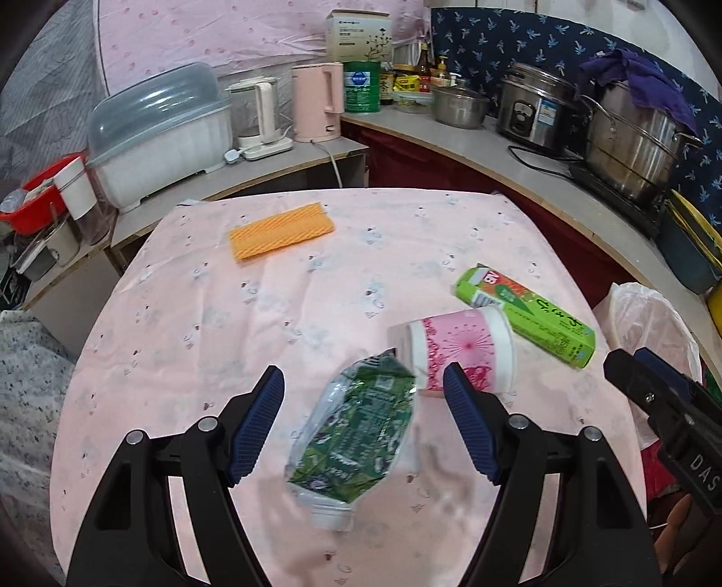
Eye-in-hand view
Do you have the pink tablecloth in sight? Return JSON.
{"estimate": true}
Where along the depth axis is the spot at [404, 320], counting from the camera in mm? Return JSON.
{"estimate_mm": 271}
